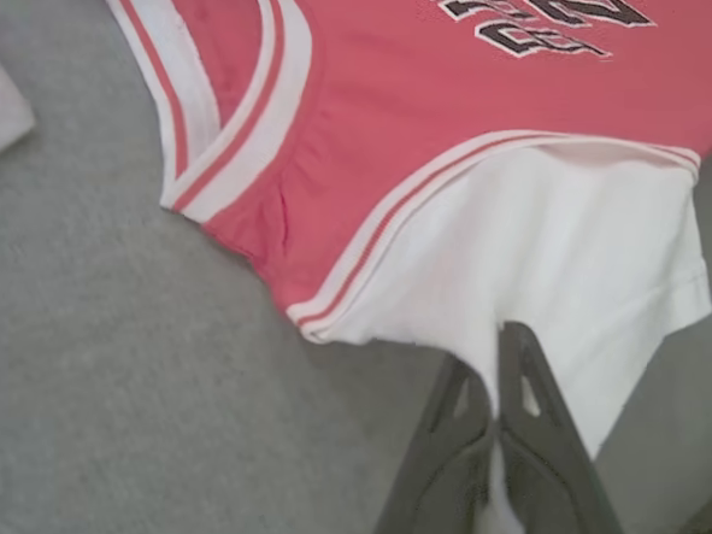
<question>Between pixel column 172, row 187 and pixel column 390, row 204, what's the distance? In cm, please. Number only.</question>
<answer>8.0</answer>
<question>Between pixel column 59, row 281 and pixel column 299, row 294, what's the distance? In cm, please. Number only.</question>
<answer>7.0</answer>
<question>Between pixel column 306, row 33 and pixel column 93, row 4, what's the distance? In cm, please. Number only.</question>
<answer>7.8</answer>
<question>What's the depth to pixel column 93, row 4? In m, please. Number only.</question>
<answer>0.249</answer>
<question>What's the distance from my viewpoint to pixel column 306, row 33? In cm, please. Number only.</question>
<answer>24.9</answer>
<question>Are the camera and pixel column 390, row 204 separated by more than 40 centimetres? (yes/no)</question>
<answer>no</answer>
